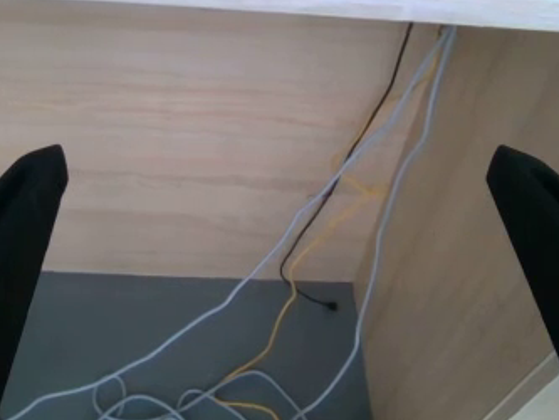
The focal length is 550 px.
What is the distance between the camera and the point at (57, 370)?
110.1 centimeters
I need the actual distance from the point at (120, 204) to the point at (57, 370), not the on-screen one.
35.9 centimeters
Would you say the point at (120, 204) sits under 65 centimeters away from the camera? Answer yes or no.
no
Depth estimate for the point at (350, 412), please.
113.3 centimeters
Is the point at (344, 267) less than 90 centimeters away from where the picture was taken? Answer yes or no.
no
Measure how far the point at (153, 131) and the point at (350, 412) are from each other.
67.2 centimeters
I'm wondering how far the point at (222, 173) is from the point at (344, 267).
38.6 centimeters
